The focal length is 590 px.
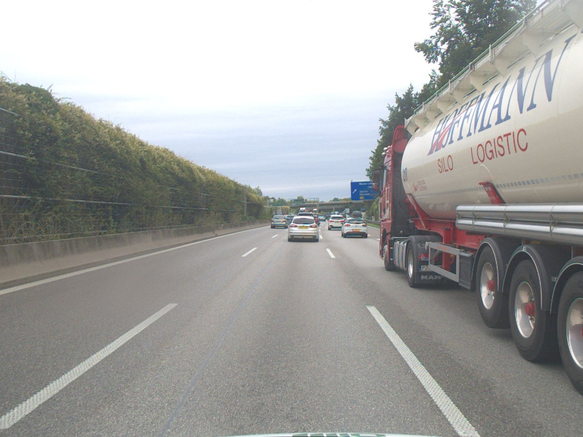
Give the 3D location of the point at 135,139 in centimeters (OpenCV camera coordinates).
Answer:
(-704, -340, 2682)

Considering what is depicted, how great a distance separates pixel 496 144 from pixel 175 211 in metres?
27.3

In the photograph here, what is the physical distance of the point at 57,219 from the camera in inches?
688

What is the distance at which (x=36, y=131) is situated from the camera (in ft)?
52.4

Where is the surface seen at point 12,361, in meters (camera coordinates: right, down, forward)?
(-2.91, 1.43, 6.23)

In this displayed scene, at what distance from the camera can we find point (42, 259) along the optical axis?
1486 cm

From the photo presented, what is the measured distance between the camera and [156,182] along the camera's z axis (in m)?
28.1

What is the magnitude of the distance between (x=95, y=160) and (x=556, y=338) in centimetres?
1734

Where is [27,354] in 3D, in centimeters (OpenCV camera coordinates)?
(-285, 141, 646)

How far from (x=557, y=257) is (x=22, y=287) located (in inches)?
410

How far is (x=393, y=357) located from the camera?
634 cm

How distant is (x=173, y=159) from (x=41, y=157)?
14901 millimetres

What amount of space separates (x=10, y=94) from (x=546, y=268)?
536 inches

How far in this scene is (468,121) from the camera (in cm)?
869

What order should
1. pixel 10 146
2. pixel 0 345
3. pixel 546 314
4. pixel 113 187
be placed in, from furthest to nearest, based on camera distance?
pixel 113 187 → pixel 10 146 → pixel 0 345 → pixel 546 314

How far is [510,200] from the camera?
7767 millimetres

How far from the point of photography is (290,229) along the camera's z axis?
33.4 metres

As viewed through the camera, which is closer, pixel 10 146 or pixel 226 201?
pixel 10 146

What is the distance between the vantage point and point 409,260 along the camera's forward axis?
13404 mm

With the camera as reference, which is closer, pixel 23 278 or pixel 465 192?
pixel 465 192

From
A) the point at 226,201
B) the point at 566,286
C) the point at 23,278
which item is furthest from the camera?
the point at 226,201

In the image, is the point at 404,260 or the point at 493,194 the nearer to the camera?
the point at 493,194

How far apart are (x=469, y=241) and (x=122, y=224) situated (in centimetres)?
1586
